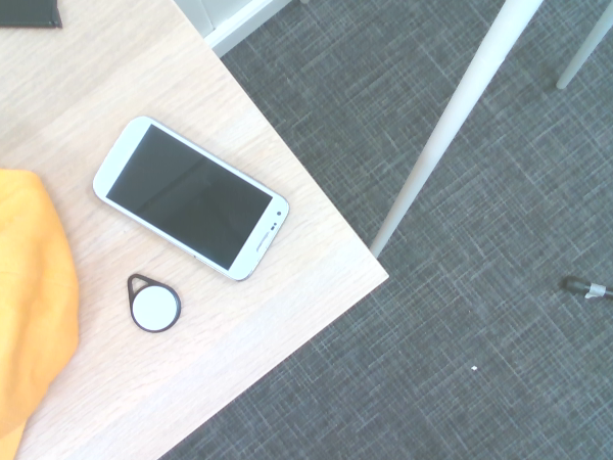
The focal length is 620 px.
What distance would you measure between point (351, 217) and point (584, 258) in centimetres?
45.5

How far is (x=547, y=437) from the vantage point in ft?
3.900

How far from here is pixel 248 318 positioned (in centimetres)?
43.6

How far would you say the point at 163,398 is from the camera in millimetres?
436

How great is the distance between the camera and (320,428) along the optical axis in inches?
46.92

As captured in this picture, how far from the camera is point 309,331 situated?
1.430 feet

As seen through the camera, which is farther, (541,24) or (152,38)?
(541,24)

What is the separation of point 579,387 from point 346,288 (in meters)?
0.938

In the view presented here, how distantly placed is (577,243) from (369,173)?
42.4 centimetres

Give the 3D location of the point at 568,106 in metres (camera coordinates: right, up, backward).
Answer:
(0.512, 0.241, -1.218)

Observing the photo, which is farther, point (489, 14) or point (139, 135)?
point (489, 14)

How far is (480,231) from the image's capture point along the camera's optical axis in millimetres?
1207

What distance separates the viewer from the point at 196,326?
437 millimetres

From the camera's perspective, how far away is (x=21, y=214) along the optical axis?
38.3 centimetres

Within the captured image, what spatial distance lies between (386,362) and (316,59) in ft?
2.015

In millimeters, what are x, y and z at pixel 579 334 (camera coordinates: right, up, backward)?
(523, -201, -1197)

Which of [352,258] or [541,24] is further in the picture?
[541,24]

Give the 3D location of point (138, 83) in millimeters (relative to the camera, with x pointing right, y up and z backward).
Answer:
(-119, 104, -441)

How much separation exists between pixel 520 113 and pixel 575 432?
620 mm

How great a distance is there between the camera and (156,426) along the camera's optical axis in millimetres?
436

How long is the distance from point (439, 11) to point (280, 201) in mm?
959
